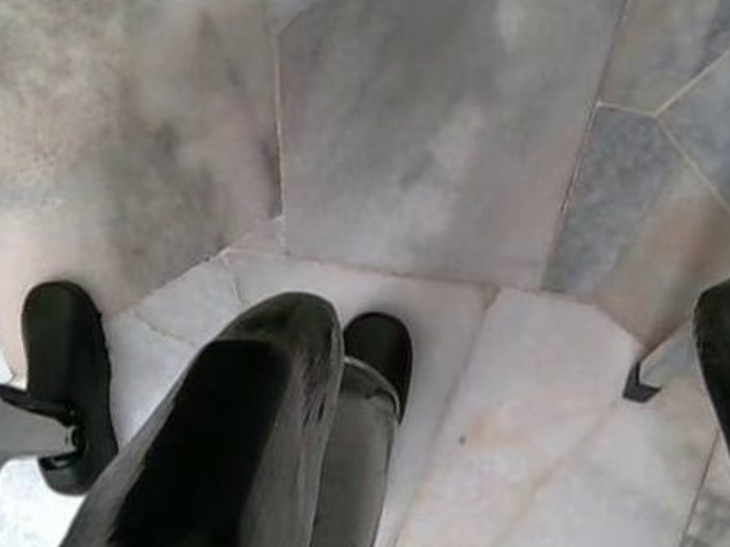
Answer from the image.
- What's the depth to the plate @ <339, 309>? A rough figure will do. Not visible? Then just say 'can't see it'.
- can't see it
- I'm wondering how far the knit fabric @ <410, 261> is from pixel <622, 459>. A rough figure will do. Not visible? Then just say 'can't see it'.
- can't see it
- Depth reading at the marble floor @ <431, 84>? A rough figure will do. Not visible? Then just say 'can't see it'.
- About 0.62 metres from the camera.
